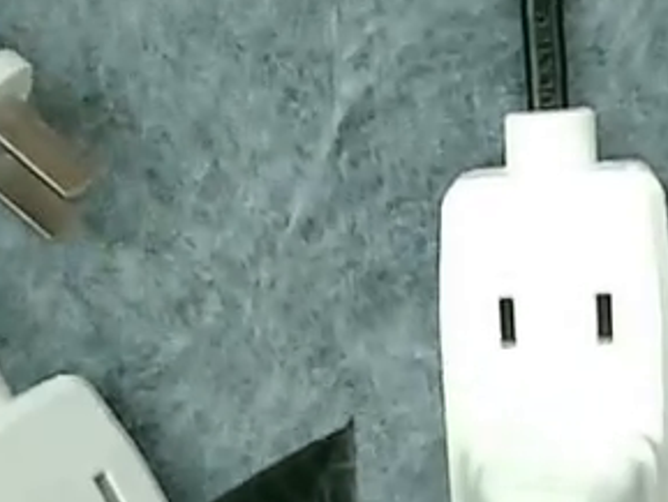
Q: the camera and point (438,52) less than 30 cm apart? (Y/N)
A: Y
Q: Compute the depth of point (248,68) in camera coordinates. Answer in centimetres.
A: approximately 14.7 cm
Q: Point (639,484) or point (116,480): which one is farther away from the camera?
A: point (116,480)
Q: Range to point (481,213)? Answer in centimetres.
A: approximately 12.5 cm
